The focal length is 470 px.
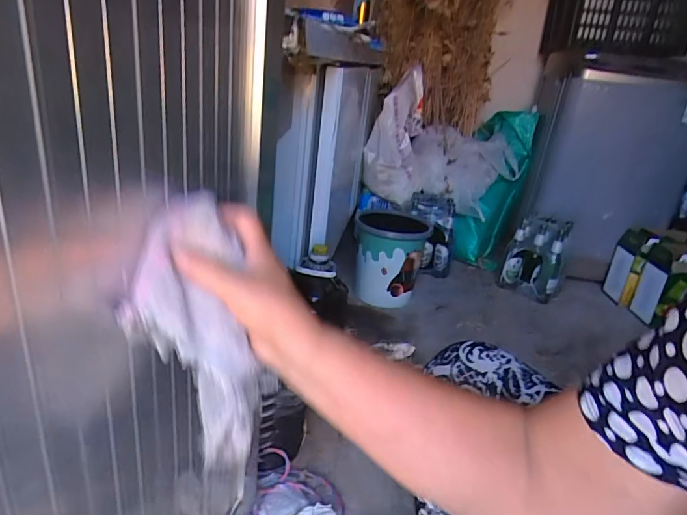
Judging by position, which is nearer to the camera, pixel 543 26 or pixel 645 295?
pixel 645 295

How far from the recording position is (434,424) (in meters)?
0.335

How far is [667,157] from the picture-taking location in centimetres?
168.3

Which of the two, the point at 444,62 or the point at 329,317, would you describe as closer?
the point at 329,317

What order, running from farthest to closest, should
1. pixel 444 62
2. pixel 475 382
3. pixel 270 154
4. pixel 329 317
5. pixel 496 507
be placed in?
1. pixel 444 62
2. pixel 270 154
3. pixel 329 317
4. pixel 475 382
5. pixel 496 507

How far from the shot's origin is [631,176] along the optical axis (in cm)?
167.8

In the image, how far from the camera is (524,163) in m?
1.907

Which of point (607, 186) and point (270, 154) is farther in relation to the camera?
point (607, 186)

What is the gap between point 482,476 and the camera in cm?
31.8

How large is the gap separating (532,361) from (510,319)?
19.8 cm

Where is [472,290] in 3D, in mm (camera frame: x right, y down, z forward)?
(473, 123, 1705)

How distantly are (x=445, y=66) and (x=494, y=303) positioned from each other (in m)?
0.995

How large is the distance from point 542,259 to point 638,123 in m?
0.582

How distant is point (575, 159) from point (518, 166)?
0.279 meters

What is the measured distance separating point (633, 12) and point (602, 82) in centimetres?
37.3

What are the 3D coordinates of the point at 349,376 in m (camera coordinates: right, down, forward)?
(0.005, 0.087, 0.340)

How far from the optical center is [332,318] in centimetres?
111.5

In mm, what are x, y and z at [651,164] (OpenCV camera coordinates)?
(1108, -333, 1672)

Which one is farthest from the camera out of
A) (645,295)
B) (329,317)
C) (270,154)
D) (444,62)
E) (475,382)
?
(444,62)

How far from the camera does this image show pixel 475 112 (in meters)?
1.985

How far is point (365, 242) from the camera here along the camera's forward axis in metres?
1.469

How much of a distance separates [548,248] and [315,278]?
977 mm

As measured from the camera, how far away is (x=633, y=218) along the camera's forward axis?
1725 millimetres
